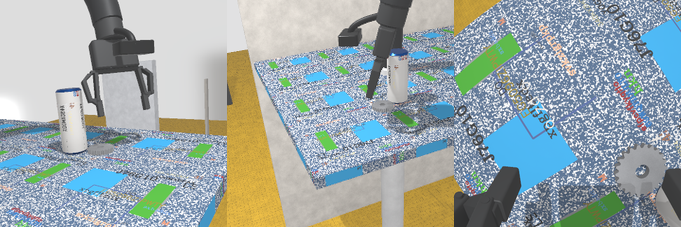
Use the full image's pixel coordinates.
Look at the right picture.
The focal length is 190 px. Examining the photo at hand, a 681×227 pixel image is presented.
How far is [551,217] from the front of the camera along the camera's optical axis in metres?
0.188

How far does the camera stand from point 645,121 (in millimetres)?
180

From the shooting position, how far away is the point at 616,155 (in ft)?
0.598

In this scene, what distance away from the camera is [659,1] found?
0.176 metres

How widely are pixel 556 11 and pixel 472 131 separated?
0.515 ft

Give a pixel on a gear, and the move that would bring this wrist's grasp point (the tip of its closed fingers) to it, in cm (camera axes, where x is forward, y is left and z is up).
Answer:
(633,162), offset (6.4, -4.7, -0.7)

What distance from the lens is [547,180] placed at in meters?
0.188

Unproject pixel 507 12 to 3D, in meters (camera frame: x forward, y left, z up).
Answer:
(0.188, 0.069, 0.112)

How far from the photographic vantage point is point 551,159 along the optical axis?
0.613 feet

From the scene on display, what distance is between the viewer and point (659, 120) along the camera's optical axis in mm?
179

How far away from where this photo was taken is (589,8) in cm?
18.2

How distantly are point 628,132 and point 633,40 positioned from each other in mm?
94

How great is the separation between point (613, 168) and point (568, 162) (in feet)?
0.148

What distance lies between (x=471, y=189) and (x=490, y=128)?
8.0 centimetres

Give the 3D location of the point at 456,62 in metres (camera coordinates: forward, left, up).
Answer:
(0.193, 0.130, 0.058)
